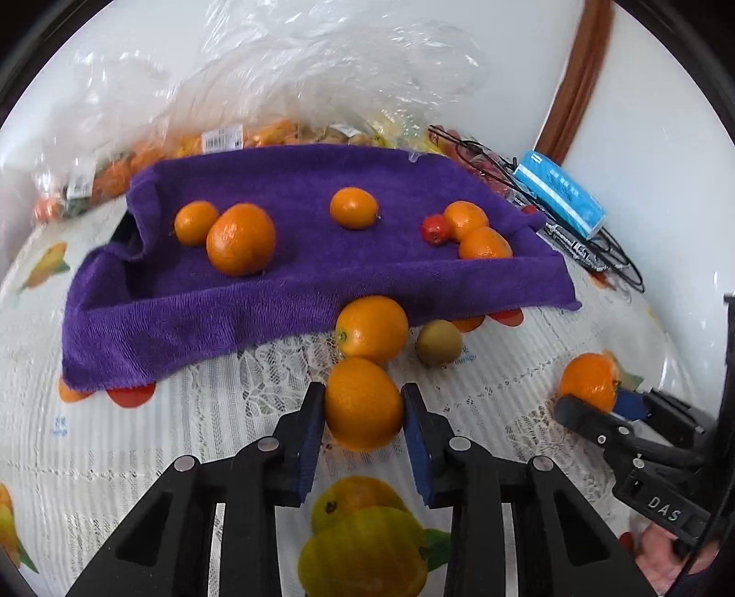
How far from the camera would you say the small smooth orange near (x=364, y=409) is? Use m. 0.099 m
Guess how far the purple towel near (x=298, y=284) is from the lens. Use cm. 12.1 cm
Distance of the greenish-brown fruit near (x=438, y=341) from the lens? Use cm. 13.7 cm
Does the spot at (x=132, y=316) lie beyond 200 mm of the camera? no
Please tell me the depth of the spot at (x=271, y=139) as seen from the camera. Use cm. 27.0 cm
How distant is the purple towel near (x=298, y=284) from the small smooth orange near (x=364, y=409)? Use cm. 6.0 cm
